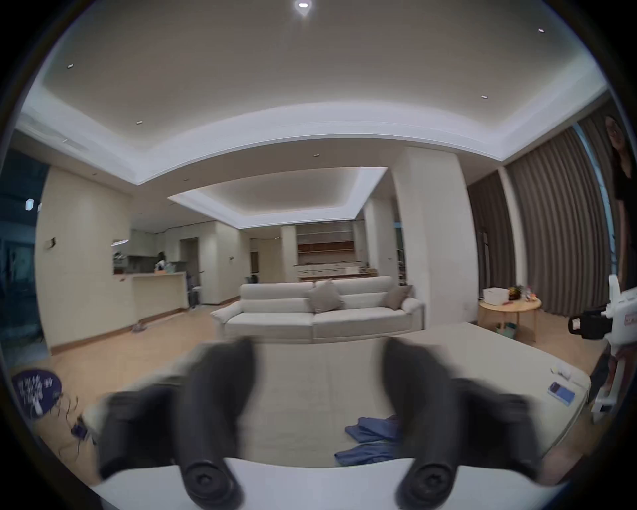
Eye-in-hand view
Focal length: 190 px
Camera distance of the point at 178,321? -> 295.1 cm
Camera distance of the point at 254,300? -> 266.0 cm
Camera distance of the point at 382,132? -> 181.8 cm
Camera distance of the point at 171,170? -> 187.2 cm
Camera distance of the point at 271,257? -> 684.9 cm
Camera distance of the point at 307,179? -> 354.1 cm
